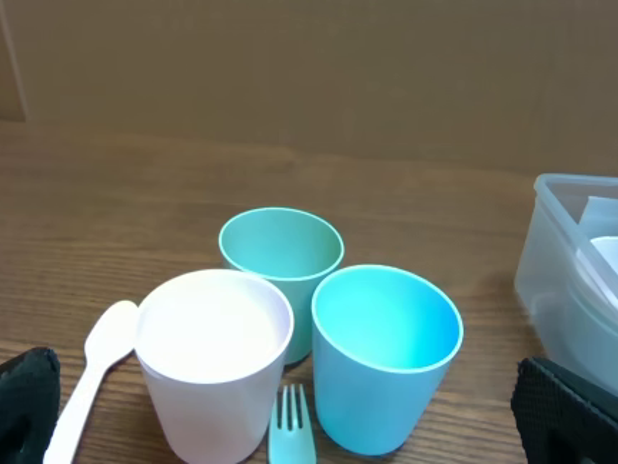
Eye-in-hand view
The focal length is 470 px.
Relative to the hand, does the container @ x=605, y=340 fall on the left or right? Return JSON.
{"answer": "right"}

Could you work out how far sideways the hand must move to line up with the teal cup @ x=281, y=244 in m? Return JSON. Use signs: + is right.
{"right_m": -0.006}

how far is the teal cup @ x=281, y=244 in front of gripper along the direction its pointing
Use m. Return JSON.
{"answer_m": 0.208}

